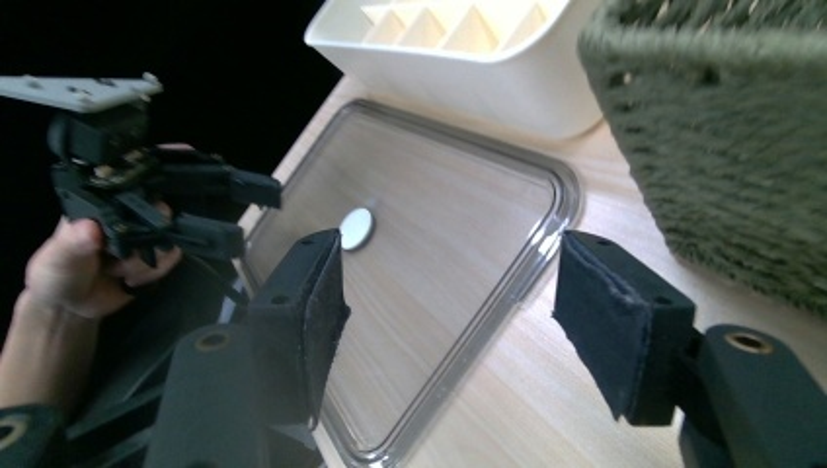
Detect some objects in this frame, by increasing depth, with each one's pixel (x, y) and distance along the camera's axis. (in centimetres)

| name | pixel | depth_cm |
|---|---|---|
| green woven basket | [716, 110] | 9.2 |
| white plastic bin | [508, 63] | 19.2 |
| clear plastic tray | [467, 223] | 26.2 |
| white round disc | [355, 229] | 32.6 |

